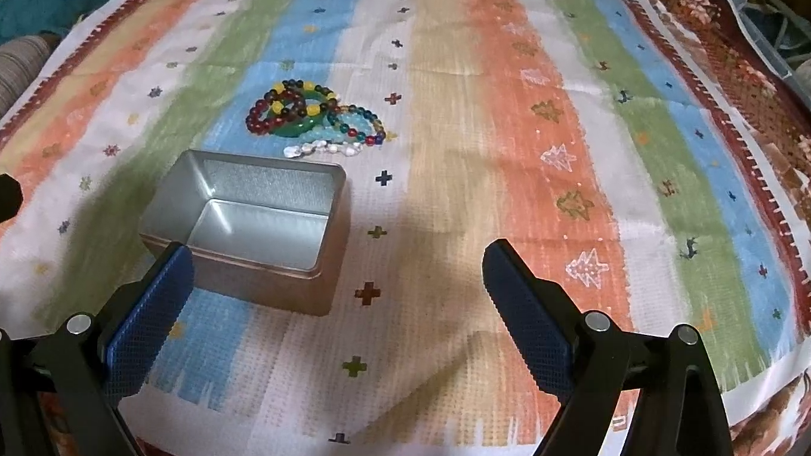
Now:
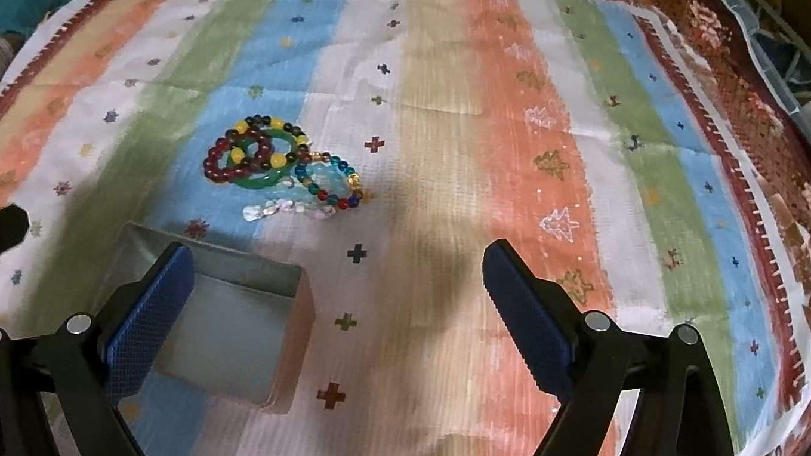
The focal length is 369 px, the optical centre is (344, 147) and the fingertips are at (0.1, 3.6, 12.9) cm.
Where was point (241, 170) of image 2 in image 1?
[281, 119]
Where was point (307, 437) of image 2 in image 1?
[346, 333]
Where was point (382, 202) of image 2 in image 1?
[402, 139]
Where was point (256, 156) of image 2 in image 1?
[293, 108]
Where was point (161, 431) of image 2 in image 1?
[204, 343]
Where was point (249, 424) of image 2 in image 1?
[290, 328]
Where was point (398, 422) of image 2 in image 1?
[429, 315]
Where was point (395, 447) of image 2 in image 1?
[428, 339]
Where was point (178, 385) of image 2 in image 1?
[221, 300]
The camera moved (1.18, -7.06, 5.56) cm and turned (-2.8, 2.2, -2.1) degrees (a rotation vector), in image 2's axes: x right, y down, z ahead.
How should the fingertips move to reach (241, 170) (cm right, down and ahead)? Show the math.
In image 1: (281, 119)
Lens distortion: small
With the camera's turn undone = (281, 119) rotated by (2.8, -2.2, 2.1) degrees = (267, 98)
Parallax in y = 98 - 170 = -72 px
Pixels from centre = 98 - 147 = -49 px
Depth = (focal length × move down - pixels from centre × move ahead) / parallax = (369 × (-7.06) - (-49) × 5.56) / (-72) = (-2605.14 - (-272.44)) / (-72) = -2332.7 / (-72) = 32.4 cm
Right of the camera ≈ -9.4 cm
Down from the camera ≈ 2.0 cm
From the fingertips = (right, down, depth) - fingertips = (-9.4, 2.0, 32.4) - (0.1, 3.6, 12.9) = (-9.5, -1.6, 19.5) cm
Between the fingers? no
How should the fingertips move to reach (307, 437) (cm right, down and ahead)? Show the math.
In image 1: (346, 333)
Lens distortion: too large to triangulate
Depth by eye ≈ 18.4 cm
Right of the camera ≈ -2.4 cm
Down from the camera ≈ 18.9 cm
From the fingertips = (right, down, depth) - fingertips = (-2.4, 18.9, 18.4) - (0.1, 3.6, 12.9) = (-2.5, 15.3, 5.5) cm
Between the fingers? no
